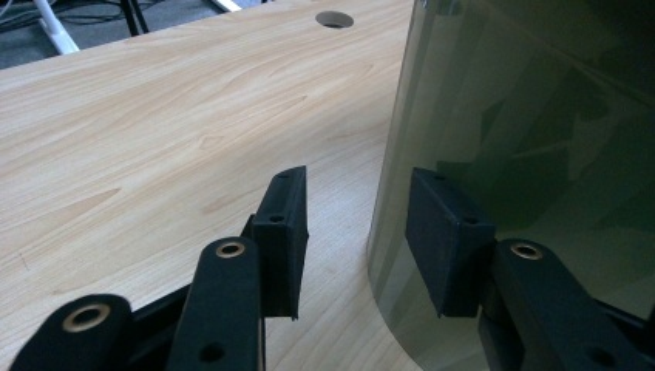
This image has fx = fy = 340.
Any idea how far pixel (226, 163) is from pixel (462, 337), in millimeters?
Estimated: 195mm.
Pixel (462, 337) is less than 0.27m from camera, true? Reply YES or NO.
YES.
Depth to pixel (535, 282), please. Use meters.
The camera is 0.06m from pixel (535, 282).
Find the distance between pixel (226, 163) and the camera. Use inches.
Roughly 10in from the viewpoint.
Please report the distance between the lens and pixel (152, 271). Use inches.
Looks like 8in.
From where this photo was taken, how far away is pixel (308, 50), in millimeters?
Estimated at 376mm.
